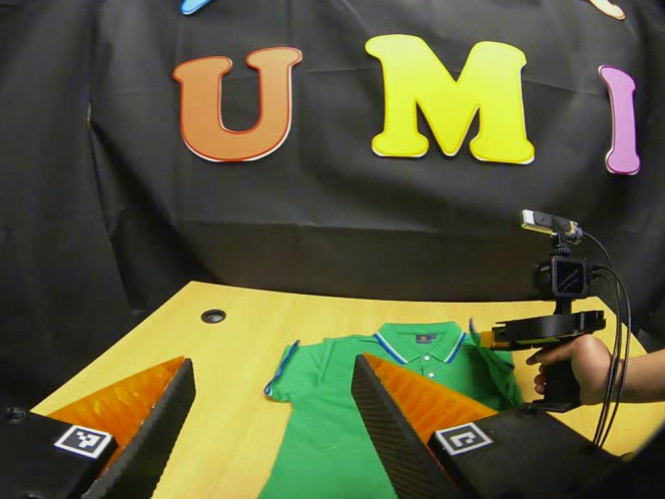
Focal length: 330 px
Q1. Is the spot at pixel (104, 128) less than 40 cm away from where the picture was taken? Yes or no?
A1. No.

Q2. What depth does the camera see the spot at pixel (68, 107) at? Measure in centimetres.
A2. Approximately 51.6 cm.

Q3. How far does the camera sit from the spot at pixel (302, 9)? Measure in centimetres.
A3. Approximately 51.3 cm.

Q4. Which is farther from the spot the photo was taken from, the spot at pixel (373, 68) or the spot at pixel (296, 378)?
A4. The spot at pixel (373, 68).

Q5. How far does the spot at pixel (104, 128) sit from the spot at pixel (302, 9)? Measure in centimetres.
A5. Approximately 60.2 cm.

